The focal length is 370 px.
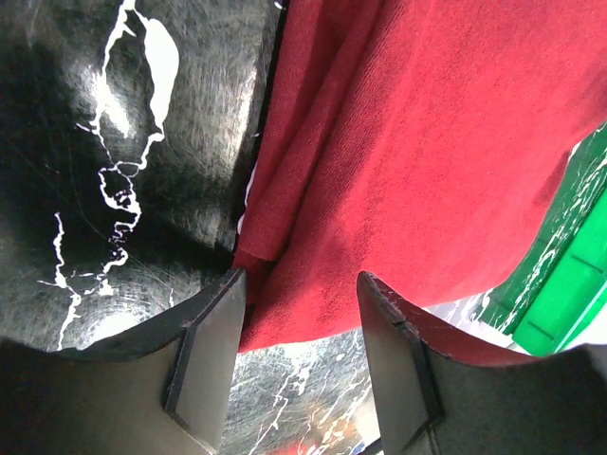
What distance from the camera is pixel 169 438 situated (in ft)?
0.24

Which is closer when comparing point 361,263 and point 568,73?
point 361,263

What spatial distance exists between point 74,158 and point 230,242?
61 mm

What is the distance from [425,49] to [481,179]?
90 millimetres

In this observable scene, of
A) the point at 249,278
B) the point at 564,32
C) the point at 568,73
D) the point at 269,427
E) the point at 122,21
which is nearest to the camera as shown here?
the point at 122,21

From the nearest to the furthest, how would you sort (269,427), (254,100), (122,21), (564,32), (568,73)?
(122,21) < (254,100) < (564,32) < (568,73) < (269,427)

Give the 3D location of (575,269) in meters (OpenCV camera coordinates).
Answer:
(0.378, 0.054, 0.512)

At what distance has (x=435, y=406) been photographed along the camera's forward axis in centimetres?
6.4

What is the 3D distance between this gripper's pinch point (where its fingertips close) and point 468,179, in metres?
0.10

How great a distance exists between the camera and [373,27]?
10.8 cm

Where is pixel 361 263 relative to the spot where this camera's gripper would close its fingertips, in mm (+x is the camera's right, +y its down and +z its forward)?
(26, -5, 11)

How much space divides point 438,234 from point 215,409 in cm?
13.4

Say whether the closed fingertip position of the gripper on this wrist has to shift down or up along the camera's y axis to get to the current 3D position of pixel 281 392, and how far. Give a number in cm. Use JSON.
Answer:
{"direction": "down", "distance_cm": 8.1}

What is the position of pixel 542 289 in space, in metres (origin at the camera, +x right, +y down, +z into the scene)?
(0.358, 0.088, 0.551)

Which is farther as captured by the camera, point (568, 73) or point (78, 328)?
point (568, 73)

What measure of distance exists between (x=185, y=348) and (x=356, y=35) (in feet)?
0.32

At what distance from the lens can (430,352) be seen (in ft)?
0.23

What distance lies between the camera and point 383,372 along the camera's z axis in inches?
4.07

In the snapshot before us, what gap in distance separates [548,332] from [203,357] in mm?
608

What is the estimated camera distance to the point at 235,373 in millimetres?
187

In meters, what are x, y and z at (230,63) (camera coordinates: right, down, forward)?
(-0.022, -0.049, 0.108)

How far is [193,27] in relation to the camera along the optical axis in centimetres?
9.7

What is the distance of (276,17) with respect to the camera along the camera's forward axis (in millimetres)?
109

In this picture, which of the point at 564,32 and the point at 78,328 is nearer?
the point at 78,328

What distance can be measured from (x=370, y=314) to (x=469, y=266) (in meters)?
0.13

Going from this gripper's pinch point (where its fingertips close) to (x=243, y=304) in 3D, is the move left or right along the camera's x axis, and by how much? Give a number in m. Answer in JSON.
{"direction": "left", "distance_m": 0.023}

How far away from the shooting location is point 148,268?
0.13 metres
